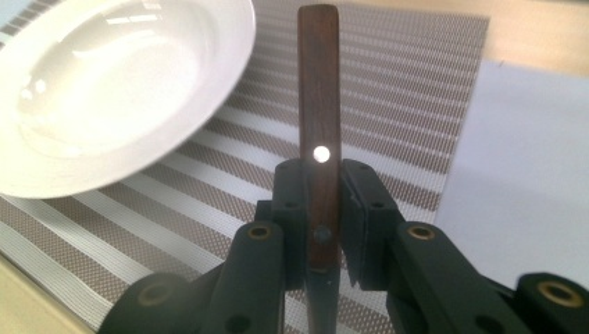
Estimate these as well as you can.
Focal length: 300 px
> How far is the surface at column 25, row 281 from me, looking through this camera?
16.8 cm
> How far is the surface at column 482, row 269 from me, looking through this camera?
13.7 cm
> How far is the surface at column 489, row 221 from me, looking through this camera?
14.5 cm
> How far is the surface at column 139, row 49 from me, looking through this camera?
24.9 cm
